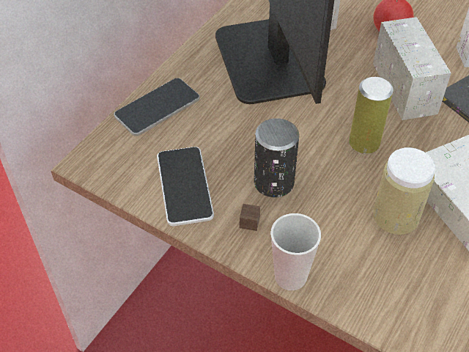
From where the camera is, is the cube located at x=249, y=217 the more distant one compared to pixel x=257, y=53?
a) No
b) Yes
=> a
The phone located at x=185, y=186 or pixel x=444, y=344: which one is nearer the camera?
a) the phone located at x=185, y=186
b) pixel x=444, y=344
=> b
How far away does the box located at x=411, y=67 sit from the point where this was shot?
a) 1.155 m
b) 0.677 m
=> a
Give the depth of the can located at x=275, y=157 relative to the camera.
a) 4.858 m
b) 2.232 m
c) 1.025 m
=> c
Along the viewing direction, how far away is pixel x=374, y=138?
a) 0.636 m
b) 0.201 m
c) 0.358 m
d) 1.132 m
=> d
Let me know how far beyond pixel x=367, y=89 pixel x=278, y=84 sits along the viewing direction.
a) 0.187 m
b) 0.110 m
=> a
How much distance separates the camera from pixel x=272, y=99?
a) 9.671 m
b) 1.241 m
c) 4.879 m
d) 2.461 m
=> b
